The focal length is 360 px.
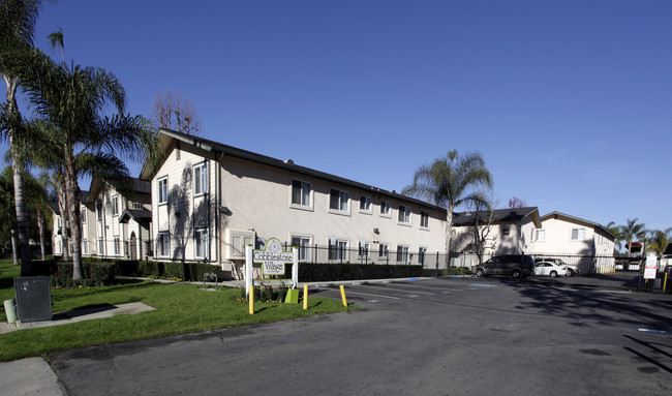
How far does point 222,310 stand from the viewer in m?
9.69

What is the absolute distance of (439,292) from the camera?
16797 millimetres

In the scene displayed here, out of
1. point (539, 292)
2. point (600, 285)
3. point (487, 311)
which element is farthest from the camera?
point (600, 285)

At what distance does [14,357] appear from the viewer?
19.0ft

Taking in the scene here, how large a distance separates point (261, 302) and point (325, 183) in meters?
12.6

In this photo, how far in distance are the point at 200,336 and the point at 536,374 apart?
6.09 metres

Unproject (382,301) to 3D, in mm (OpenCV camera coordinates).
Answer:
(1657, 3725, 13117)

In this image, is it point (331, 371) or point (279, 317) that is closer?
point (331, 371)

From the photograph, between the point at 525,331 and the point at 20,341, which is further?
the point at 525,331

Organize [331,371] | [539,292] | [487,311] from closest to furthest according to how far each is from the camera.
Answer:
[331,371], [487,311], [539,292]

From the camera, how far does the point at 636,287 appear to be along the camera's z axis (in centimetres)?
1995

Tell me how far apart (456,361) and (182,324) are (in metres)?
5.81

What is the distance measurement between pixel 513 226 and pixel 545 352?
32093 mm

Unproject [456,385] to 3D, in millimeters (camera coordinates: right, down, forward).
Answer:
(1685, 2618, 5094)

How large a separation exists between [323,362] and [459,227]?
3562 cm

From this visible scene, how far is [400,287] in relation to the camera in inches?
708

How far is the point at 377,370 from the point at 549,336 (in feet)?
16.3

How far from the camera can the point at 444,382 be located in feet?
17.1

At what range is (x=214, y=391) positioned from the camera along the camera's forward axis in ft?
15.5

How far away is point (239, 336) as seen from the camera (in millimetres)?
7488

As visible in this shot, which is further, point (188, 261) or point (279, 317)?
point (188, 261)

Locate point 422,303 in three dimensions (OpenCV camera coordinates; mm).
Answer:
(3069, 3749, 12945)

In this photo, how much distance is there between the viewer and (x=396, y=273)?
24016 millimetres
